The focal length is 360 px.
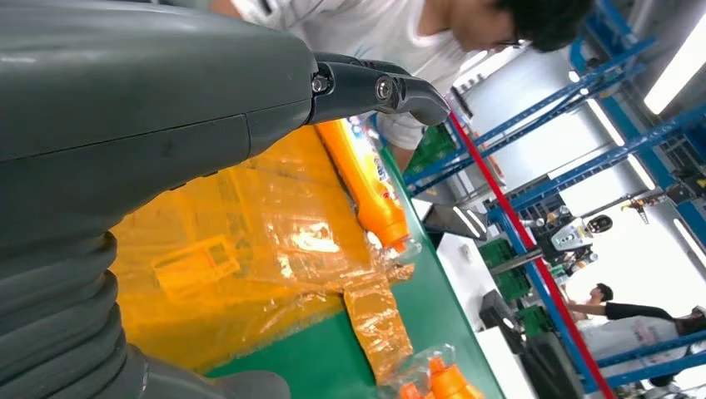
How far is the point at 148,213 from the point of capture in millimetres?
264

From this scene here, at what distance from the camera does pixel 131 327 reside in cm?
21.7
